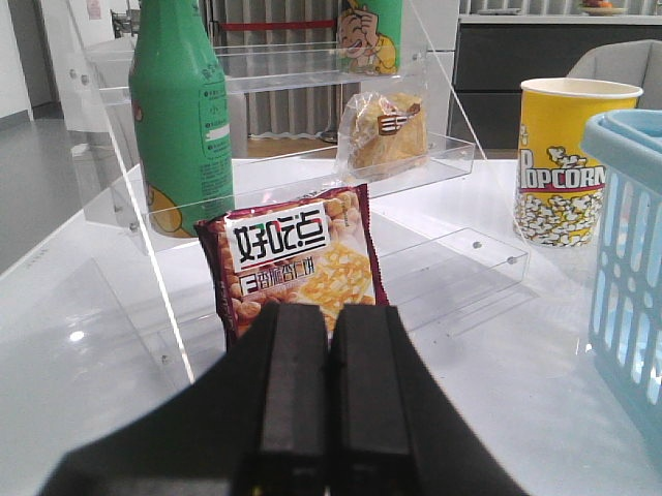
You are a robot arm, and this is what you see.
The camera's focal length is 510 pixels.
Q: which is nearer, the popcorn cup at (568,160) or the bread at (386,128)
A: The bread
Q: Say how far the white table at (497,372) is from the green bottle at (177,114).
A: 30.2cm
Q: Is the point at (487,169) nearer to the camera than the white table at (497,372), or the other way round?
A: The white table at (497,372)
